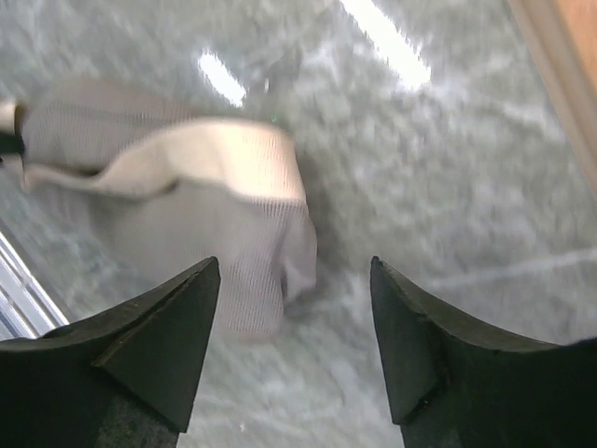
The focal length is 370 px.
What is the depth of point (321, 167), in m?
0.217
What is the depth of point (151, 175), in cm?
20.2
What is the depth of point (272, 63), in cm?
21.3
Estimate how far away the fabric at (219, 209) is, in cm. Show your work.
Physical span ≈ 17.4 cm
Opposite edges: (53, 89), (314, 278)
Apparent span = sqrt((314 - 53)^2 + (278 - 89)^2) = 322 px
Distance = focal length * physical span / apparent span = 370 * 17.4 / 322 = 20.0 cm
